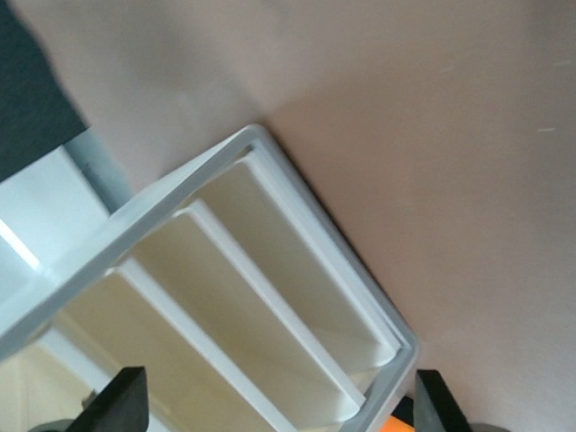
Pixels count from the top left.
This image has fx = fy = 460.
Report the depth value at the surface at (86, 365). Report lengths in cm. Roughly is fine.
about 31 cm

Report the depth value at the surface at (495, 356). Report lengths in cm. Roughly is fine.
about 38 cm

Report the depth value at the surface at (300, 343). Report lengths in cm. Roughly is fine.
about 40 cm

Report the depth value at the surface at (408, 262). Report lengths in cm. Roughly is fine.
about 38 cm

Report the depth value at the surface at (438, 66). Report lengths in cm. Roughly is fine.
about 24 cm

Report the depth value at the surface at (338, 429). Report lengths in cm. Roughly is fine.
about 43 cm

